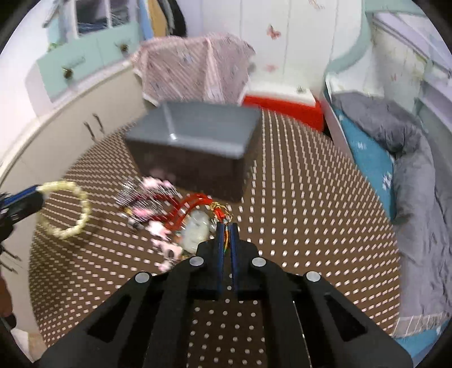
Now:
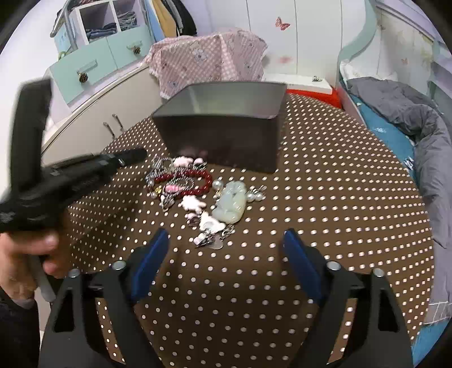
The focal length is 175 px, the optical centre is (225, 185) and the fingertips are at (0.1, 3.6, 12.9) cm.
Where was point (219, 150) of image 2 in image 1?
[187, 176]
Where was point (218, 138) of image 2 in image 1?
[187, 165]
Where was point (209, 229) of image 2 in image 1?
[173, 258]
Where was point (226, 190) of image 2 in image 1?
[191, 220]
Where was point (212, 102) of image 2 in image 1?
[185, 123]
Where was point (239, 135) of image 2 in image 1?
[207, 164]
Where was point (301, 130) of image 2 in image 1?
[273, 153]
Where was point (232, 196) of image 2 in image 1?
[196, 227]
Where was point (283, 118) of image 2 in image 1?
[254, 148]
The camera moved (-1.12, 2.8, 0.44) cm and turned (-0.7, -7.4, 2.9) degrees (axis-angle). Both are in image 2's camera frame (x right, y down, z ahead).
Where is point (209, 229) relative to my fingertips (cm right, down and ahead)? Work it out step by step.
Match in image 1: (173, 258)
Lens distortion: too large to triangulate
Depth ~ 14.8 cm
Right of the camera ~ -1.4 cm
Down from the camera ~ 3.9 cm
Offset = (right, down, depth) - fingertips = (-1.4, 3.9, 14.8) - (0.1, 3.6, 12.9) = (-1.5, 0.3, 1.9) cm
Between the fingers? no
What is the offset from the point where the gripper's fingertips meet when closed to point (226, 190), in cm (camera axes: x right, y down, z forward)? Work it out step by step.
Match in image 1: (191, 220)
Lens distortion: small
Corrected for the turn = (191, 220) rotated by (0.7, 7.4, -2.9) degrees = (216, 218)
Parallax in y = 218 - 190 = 28 px
Pixels from centre = 218 - 185 = 33 px
Depth = (focal length * move down - pixels from centre * move ahead) / parallax = (175 * 2.8 - 33 * 0.44) / 28 = (490 - 14.52) / 28 = 475.48 / 28 = 17.0 cm
Right of the camera = (x - centre x) * depth / focal length = (226 - 225) * 17.0 / 175 = 0.1 cm
Down from the camera = (y - centre y) * depth / focal length = (190 - 185) * 17.0 / 175 = 0.5 cm
Offset = (right, down, depth) - fingertips = (0.1, 0.5, 17.0) - (0.1, 3.6, 12.9) = (0.0, -3.1, 4.1) cm
Between the fingers? no
